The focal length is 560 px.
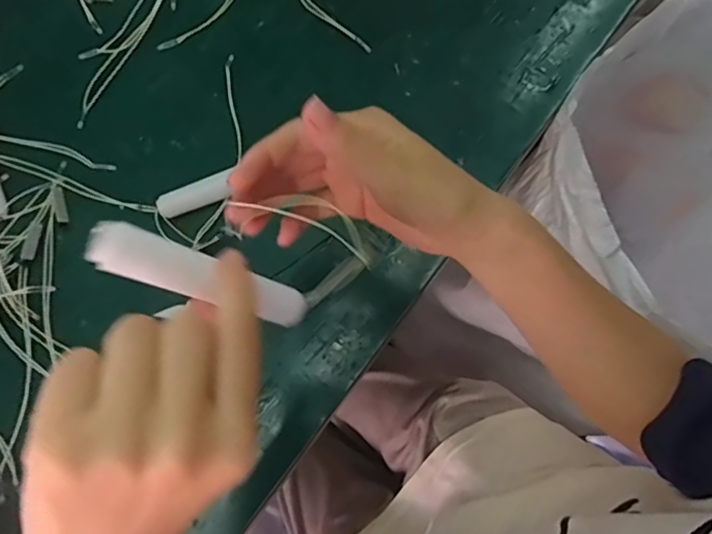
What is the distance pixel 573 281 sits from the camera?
319mm

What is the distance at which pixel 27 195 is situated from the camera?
0.428 meters

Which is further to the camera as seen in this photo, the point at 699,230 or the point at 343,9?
the point at 699,230

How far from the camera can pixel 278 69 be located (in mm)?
466

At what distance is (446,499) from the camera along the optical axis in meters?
0.577

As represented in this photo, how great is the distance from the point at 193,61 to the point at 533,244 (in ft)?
1.087

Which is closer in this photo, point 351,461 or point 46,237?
point 46,237

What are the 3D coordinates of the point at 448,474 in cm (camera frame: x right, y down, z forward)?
(9.5, 21.3, 57.4)

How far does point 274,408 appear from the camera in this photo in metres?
0.368

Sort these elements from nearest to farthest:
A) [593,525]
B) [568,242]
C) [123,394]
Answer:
1. [123,394]
2. [593,525]
3. [568,242]

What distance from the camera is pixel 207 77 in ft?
1.522

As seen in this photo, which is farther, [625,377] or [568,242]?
[568,242]

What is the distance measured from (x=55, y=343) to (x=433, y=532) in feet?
1.286

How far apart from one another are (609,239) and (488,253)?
152 mm

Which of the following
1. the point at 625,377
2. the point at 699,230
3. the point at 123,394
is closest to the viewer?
the point at 123,394

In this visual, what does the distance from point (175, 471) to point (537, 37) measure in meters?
0.450

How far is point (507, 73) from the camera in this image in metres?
0.463

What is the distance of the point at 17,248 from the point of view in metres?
0.410

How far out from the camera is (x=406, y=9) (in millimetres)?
478

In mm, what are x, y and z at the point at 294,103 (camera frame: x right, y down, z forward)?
(-49, -130, 446)

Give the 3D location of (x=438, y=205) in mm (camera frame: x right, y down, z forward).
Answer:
(39, -29, 268)

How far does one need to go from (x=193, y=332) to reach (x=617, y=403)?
0.277 m

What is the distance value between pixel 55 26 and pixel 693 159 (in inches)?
28.68
